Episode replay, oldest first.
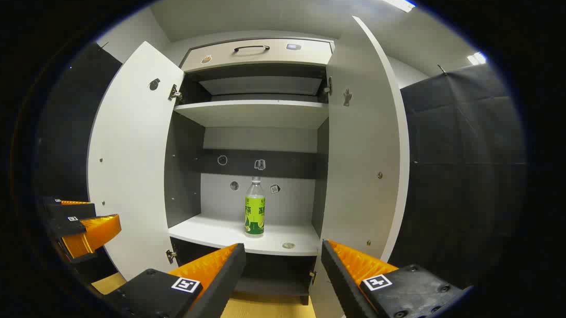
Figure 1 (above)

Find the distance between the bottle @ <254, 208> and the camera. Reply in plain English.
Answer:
Around 49.0 centimetres.
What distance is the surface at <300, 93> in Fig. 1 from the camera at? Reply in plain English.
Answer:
The depth is 68.9 centimetres.
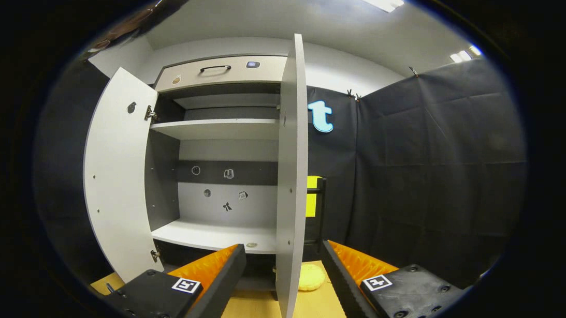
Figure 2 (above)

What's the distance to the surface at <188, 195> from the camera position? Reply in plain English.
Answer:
Approximately 71.5 centimetres.
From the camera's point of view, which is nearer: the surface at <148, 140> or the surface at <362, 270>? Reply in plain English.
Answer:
The closer one is the surface at <362, 270>.
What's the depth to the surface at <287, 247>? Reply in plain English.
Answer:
The depth is 24.9 centimetres.
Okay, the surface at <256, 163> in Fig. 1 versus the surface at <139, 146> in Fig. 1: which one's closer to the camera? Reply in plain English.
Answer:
It's the surface at <139, 146> in Fig. 1.
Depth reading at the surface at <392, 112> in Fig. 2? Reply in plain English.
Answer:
The camera is 88.3 centimetres from the surface at <392, 112> in Fig. 2.
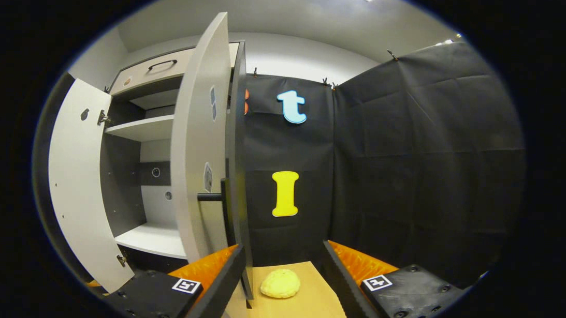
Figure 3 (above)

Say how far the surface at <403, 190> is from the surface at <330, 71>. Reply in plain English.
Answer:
Just about 137.8 centimetres.
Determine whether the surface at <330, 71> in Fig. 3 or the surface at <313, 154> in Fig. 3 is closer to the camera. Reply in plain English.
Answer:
Going with the surface at <313, 154> in Fig. 3.
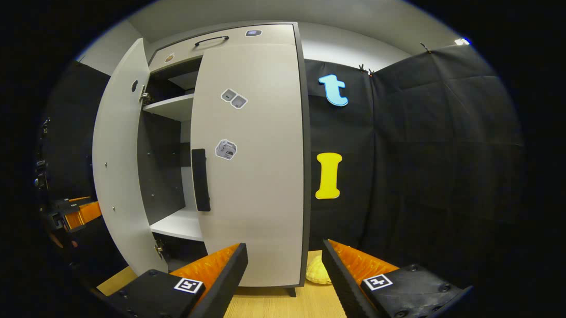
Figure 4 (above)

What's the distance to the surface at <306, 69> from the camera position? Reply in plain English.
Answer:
Depth: 100.9 centimetres.
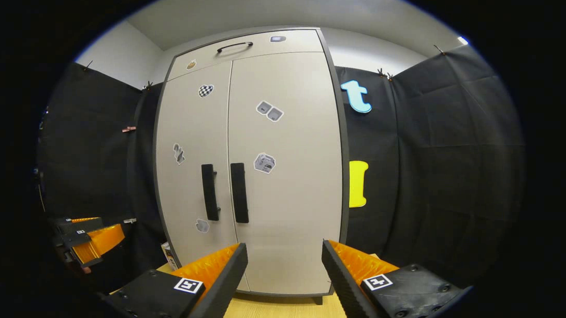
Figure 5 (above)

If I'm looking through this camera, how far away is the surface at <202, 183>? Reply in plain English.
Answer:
35.2 centimetres, roughly.
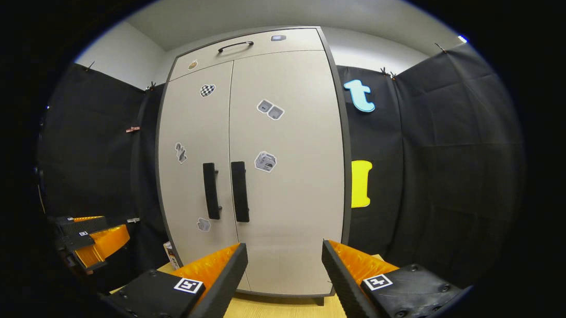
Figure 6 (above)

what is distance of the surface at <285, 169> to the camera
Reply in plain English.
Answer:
34.4 centimetres, roughly.
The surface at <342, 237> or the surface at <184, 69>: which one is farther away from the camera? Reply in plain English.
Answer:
The more distant is the surface at <184, 69>.
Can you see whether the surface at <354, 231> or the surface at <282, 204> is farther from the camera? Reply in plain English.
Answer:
The more distant is the surface at <354, 231>.
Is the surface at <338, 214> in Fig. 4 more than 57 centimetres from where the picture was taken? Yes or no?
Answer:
Yes
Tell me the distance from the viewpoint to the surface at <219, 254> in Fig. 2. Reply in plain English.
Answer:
Around 11.1 centimetres.
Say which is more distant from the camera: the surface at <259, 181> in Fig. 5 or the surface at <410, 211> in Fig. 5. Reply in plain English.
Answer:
the surface at <410, 211> in Fig. 5
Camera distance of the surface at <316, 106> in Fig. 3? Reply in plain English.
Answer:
It's about 114.4 centimetres away.
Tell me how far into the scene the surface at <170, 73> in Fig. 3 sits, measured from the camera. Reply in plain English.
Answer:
The surface at <170, 73> in Fig. 3 sits about 36.7 centimetres away.
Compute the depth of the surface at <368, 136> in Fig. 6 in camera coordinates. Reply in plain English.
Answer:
It's 93.6 centimetres away.
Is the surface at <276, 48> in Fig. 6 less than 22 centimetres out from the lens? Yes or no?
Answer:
No
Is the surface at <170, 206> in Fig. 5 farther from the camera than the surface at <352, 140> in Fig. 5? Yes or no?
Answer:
No
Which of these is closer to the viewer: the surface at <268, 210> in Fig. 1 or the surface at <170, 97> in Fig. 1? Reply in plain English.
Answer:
Looks like the surface at <170, 97> in Fig. 1.
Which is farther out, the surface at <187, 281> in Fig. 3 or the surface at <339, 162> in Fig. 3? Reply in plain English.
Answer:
The farther one is the surface at <339, 162> in Fig. 3.
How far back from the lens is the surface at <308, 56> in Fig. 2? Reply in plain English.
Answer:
About 152.7 centimetres from the camera.
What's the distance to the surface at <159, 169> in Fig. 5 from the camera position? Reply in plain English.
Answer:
Somewhere near 39.1 centimetres.
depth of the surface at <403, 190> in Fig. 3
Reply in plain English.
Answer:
That's 62.1 centimetres.
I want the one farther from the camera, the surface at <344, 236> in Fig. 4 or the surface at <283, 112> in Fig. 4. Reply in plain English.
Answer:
I think the surface at <344, 236> in Fig. 4.
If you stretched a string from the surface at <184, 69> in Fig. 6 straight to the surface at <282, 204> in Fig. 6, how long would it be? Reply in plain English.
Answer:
Around 57.8 centimetres.
